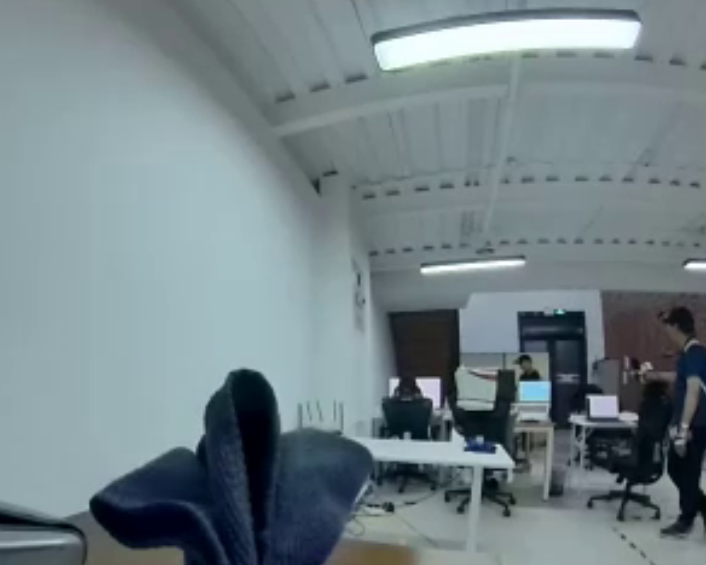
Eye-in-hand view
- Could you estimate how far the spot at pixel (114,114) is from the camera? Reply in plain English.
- I'd say 42.9 inches.
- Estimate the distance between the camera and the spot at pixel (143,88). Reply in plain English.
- Somewhere near 50.6 inches.
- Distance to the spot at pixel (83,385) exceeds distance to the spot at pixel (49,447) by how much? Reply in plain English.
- The spot at pixel (83,385) is 5.9 inches farther back.
